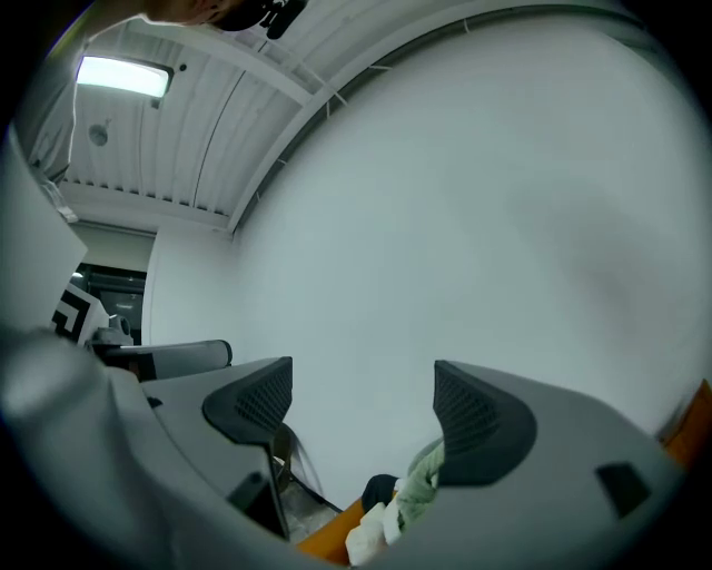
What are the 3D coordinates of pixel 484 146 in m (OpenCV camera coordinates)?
(0.419, -0.457, 0.395)

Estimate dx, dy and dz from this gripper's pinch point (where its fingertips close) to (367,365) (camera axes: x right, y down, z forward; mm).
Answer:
(35, 260, 483)

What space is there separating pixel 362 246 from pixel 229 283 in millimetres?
1654

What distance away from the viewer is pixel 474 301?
0.406 m

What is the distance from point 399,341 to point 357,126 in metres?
1.184

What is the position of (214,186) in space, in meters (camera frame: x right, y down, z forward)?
(-1.590, -1.040, 1.339)

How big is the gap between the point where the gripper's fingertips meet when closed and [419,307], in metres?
0.441

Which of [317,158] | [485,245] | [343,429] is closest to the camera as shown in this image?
[485,245]

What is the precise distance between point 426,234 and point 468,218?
139 millimetres

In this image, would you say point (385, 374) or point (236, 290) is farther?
point (236, 290)

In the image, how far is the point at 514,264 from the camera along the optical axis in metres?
0.348

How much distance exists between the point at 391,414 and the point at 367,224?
735mm

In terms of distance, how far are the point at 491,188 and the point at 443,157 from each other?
21.7cm

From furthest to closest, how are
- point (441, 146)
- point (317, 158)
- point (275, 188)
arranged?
point (275, 188) > point (317, 158) > point (441, 146)

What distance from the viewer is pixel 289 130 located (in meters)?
0.980

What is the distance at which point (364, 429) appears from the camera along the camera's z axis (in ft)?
1.824

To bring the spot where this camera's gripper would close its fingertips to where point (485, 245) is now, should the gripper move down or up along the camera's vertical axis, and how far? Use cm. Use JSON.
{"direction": "up", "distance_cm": 15.5}

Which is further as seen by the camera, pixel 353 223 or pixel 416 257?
pixel 353 223

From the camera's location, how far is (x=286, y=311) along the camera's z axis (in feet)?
3.145

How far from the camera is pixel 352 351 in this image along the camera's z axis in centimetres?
64.2

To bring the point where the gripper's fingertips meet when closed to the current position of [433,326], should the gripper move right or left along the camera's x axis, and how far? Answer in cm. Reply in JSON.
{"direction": "right", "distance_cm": 22.5}

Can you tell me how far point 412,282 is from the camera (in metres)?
0.528

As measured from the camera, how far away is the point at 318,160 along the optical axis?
964 mm

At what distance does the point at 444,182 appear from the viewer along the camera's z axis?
1.593 feet

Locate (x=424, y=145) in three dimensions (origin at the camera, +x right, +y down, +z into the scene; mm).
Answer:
(256, -545, 538)

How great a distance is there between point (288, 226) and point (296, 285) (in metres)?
0.422

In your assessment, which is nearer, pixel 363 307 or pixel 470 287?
pixel 470 287
